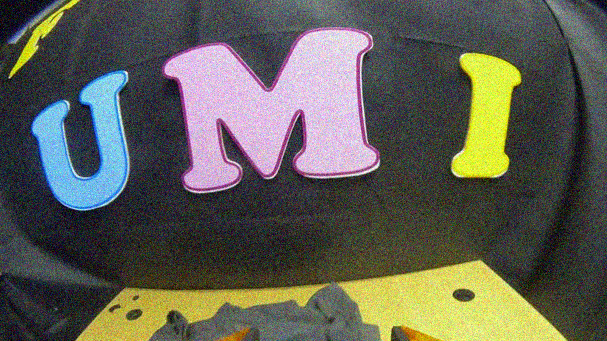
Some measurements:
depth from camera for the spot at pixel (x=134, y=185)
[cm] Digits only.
44.0
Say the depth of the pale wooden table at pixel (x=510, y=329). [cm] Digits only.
27.7
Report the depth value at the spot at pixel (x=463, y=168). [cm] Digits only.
44.7
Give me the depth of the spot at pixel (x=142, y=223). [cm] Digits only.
47.7
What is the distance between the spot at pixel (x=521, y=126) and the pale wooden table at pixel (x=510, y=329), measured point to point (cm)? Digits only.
47.0
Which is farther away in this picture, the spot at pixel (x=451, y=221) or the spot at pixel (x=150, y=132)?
spot at pixel (x=451, y=221)
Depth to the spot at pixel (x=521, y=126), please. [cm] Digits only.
40.6
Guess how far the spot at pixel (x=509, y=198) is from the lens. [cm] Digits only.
47.1
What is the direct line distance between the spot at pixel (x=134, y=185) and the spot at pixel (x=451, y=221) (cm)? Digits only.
67.7
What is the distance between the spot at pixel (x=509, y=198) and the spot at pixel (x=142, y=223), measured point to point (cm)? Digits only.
83.8
